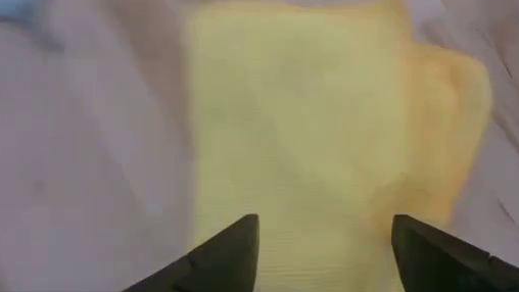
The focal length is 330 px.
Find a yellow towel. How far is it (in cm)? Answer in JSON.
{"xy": [337, 107], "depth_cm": 17.3}
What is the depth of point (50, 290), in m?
0.190
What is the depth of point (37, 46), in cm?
20.6
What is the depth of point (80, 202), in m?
0.194
